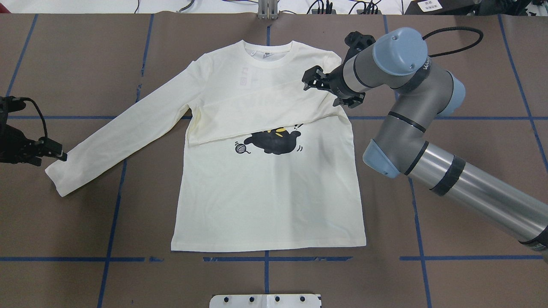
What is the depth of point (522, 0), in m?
1.127
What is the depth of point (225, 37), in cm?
100.5
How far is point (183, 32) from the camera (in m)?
1.018
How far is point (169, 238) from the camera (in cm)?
77.0
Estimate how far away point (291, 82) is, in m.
0.940
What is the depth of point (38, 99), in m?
0.905
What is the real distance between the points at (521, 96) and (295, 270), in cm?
88.2
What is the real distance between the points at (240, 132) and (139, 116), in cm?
30.9
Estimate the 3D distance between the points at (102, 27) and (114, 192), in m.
0.592
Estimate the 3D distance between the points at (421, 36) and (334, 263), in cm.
54.8
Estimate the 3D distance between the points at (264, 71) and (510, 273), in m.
0.866
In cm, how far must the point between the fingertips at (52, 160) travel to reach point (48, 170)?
4.8
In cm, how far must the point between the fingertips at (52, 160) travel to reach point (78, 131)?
11.1
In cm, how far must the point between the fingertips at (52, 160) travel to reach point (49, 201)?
11.2
